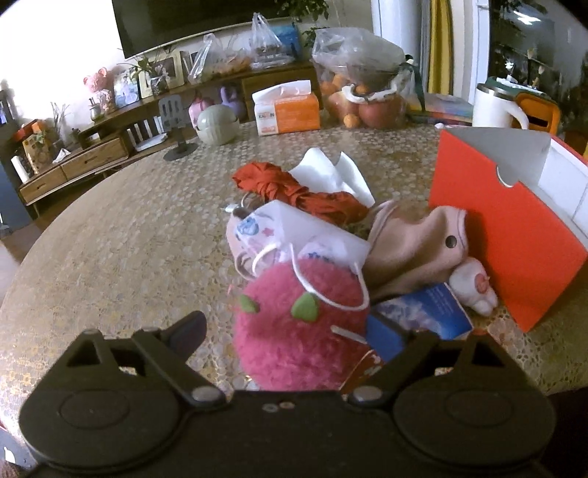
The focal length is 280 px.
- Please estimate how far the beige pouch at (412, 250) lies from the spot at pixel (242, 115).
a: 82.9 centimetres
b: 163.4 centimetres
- b: 163.4 centimetres
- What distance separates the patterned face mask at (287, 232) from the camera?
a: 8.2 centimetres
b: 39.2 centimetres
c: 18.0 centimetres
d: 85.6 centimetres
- c: 18.0 centimetres
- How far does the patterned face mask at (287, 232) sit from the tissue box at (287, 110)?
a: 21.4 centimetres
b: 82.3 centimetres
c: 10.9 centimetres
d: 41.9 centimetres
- d: 41.9 centimetres
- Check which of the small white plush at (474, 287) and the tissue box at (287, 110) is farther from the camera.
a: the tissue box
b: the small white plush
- a: the tissue box
